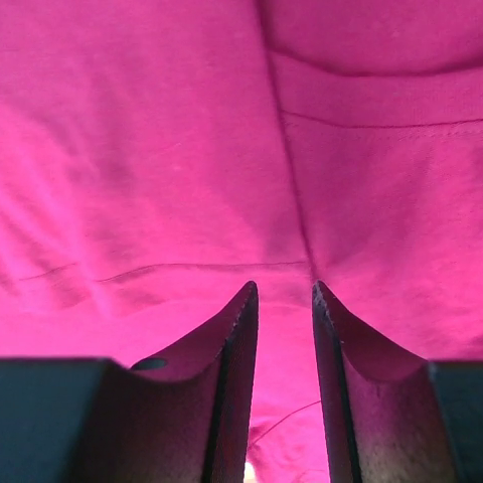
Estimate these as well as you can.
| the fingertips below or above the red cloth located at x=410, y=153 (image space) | Below |
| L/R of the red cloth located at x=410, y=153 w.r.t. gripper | Right |
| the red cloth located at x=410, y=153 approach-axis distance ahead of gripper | 1.8 cm |
